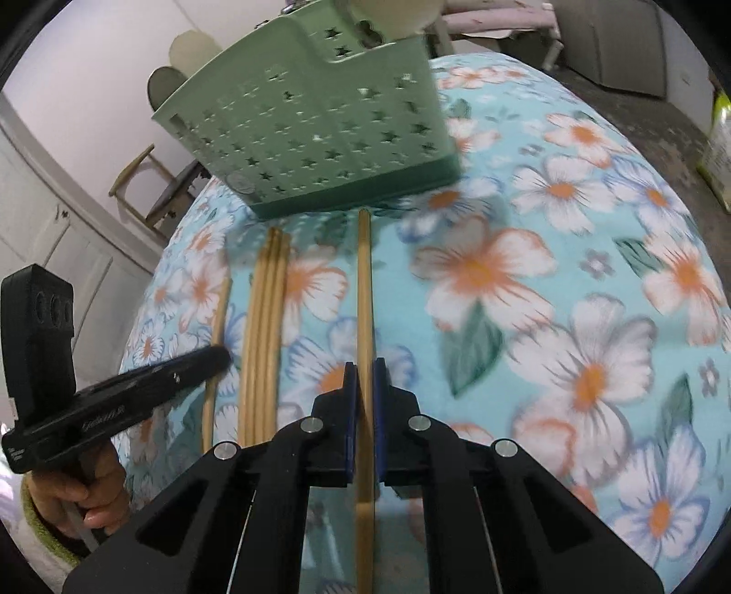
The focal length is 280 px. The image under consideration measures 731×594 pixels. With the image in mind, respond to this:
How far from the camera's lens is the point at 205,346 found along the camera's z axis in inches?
6.39

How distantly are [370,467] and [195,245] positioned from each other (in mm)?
259

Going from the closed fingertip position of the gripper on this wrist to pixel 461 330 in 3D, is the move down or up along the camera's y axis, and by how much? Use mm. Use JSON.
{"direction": "up", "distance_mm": 25}

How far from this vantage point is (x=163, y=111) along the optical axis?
11.6 centimetres

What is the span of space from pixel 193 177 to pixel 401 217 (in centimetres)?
140.4

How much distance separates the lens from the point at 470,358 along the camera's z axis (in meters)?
0.11

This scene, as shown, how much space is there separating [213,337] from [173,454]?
0.09 meters

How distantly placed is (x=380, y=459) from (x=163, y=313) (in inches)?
10.14

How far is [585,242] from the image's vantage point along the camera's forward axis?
102 mm

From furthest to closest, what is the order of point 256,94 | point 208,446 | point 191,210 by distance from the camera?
point 191,210 > point 208,446 > point 256,94

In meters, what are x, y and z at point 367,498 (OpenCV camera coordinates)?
(0.002, 0.078, 0.093)

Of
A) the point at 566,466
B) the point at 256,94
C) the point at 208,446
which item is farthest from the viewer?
the point at 208,446

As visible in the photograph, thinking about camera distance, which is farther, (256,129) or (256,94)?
(256,129)

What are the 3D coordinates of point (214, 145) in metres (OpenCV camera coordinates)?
(-0.100, -0.107, 0.150)

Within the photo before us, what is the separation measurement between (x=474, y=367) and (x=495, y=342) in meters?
0.01

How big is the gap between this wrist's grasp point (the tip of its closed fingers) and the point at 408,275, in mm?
55

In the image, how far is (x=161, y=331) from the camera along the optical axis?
0.22 m

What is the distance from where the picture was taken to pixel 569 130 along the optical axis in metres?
0.13

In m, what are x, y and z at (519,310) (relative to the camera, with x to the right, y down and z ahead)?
(0.066, 0.004, 0.106)

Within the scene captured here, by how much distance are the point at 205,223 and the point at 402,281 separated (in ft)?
0.89

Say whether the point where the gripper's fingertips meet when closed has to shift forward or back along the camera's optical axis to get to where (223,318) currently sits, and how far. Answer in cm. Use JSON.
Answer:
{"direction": "forward", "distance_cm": 5.5}

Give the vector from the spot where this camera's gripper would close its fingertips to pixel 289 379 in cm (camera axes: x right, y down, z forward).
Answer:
(-3.8, 0.3, 0.8)

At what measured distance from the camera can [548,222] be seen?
0.12 m

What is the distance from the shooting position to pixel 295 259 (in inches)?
7.08

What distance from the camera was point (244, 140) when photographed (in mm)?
146

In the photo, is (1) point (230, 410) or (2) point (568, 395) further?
(1) point (230, 410)

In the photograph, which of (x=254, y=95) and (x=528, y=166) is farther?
(x=528, y=166)
